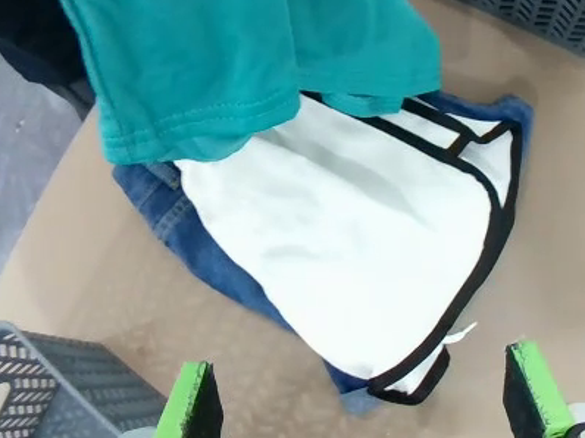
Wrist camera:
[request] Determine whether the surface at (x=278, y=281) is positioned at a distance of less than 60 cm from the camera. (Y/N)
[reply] Y
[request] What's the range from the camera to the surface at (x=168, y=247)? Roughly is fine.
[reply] Along the camera's viewing axis, the surface at (x=168, y=247) is 44 cm out.
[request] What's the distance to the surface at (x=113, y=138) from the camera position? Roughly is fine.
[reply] From where the picture was taken, the surface at (x=113, y=138) is about 20 cm away.
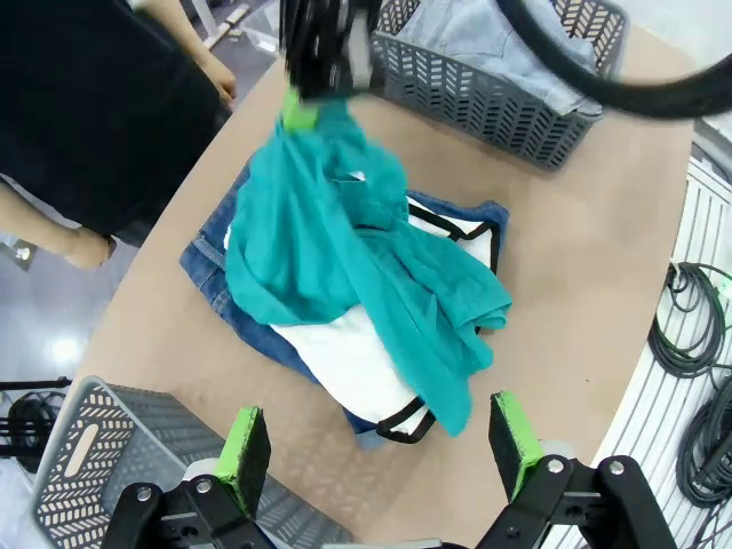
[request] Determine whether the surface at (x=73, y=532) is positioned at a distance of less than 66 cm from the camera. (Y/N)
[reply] Y
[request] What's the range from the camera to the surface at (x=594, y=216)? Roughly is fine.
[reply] Along the camera's viewing axis, the surface at (x=594, y=216) is 43 cm out.
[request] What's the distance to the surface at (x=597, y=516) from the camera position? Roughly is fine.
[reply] From where the picture was taken, the surface at (x=597, y=516) is about 8 cm away.
